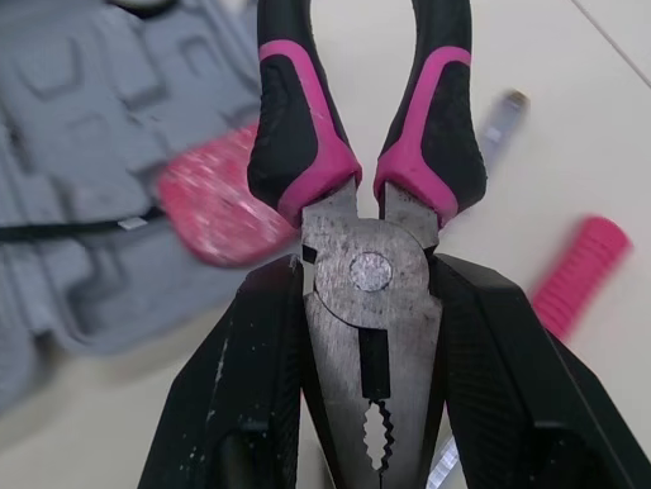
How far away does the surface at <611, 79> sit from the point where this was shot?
25.6 centimeters

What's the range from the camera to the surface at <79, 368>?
19.8 centimeters

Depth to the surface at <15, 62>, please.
23.3 centimeters

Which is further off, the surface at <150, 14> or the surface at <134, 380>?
the surface at <150, 14>

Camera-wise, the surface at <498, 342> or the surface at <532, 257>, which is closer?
the surface at <498, 342>

